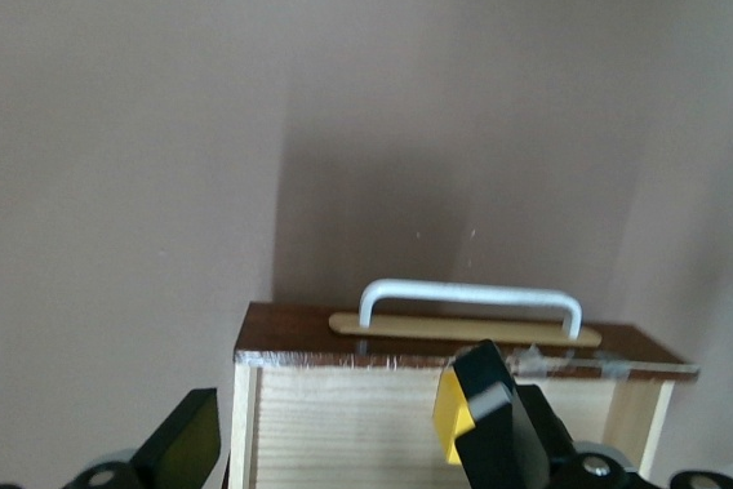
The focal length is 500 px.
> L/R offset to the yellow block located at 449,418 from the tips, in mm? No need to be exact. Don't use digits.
forty-three millimetres right
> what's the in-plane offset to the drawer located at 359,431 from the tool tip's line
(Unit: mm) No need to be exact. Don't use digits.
twenty millimetres left, one hundred forty-two millimetres down
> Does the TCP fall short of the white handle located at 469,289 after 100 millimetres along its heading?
yes
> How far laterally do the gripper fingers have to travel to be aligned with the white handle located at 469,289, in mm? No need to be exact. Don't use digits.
sixty-one millimetres right
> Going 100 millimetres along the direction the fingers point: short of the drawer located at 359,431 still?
yes
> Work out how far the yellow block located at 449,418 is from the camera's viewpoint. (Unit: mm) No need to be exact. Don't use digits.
three hundred sixteen millimetres
